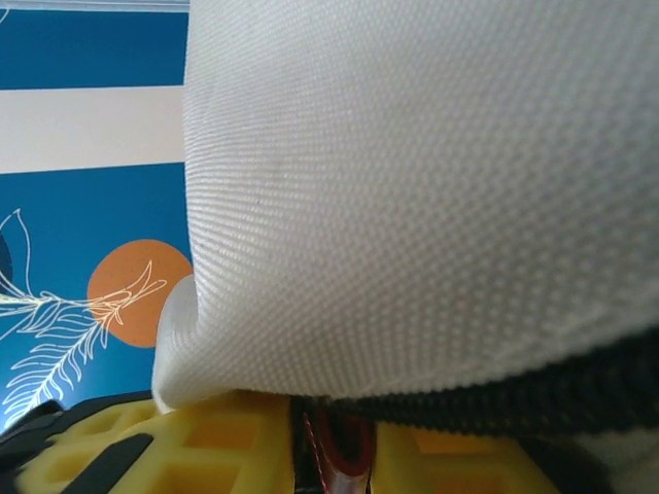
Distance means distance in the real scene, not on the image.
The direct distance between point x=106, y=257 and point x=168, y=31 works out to 32.8 centimetres.
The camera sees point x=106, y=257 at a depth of 57.5 centimetres.
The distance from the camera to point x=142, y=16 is 54.4 centimetres.
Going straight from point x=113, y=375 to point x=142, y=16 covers 51.0 centimetres.
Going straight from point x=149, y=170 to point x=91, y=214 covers 10.2 centimetres.
